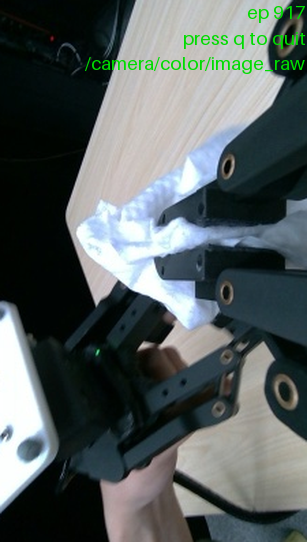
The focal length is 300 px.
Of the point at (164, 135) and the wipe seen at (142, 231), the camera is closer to the wipe seen at (142, 231).
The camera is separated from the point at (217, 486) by 34.1 cm.
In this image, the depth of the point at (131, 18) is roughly 42.4 cm.
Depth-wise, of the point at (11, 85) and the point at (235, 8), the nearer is the point at (235, 8).
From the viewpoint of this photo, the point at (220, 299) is 6.9 cm away.
